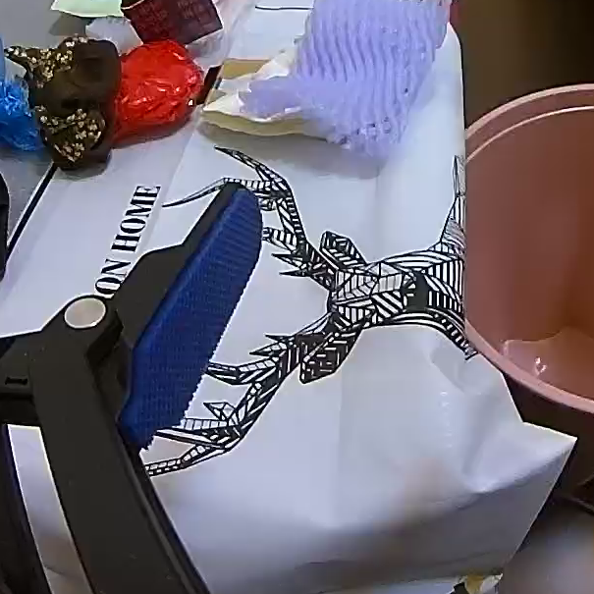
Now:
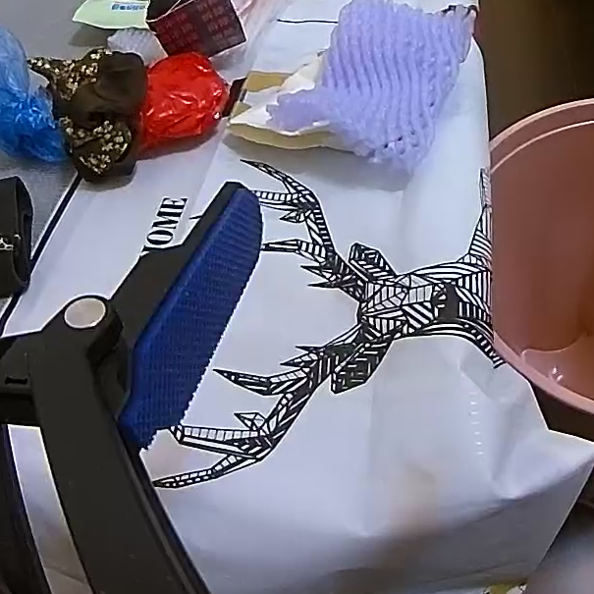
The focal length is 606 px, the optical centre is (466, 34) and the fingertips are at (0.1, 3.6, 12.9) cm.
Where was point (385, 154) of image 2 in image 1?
[358, 140]
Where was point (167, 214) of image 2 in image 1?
[140, 202]
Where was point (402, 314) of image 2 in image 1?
[371, 303]
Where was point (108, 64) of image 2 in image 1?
[82, 51]
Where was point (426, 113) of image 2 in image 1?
[400, 99]
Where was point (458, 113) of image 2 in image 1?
[432, 99]
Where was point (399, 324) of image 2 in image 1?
[368, 313]
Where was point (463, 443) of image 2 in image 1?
[434, 435]
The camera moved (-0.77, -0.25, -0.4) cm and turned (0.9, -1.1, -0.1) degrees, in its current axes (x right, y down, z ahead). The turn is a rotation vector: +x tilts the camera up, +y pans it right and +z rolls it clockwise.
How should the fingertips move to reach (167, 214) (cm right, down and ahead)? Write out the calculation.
Same point in image 1: (140, 202)
Lens distortion: too large to triangulate
Depth by eye ≈ 27.9 cm
Right of the camera ≈ -15.7 cm
Down from the camera ≈ 9.4 cm
From the fingertips = (right, down, depth) - fingertips = (-15.7, 9.4, 27.9) - (0.1, 3.6, 12.9) = (-15.8, 5.8, 15.0) cm
Is that point where the fingertips would close? no
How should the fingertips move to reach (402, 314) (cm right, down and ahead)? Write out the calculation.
Same point in image 1: (371, 303)
Lens distortion: too large to triangulate
Depth by eye ≈ 23.0 cm
Right of the camera ≈ -2.7 cm
Down from the camera ≈ 11.6 cm
From the fingertips = (right, down, depth) - fingertips = (-2.7, 11.6, 23.0) - (0.1, 3.6, 12.9) = (-2.8, 8.0, 10.1) cm
Is that point where the fingertips would close? no
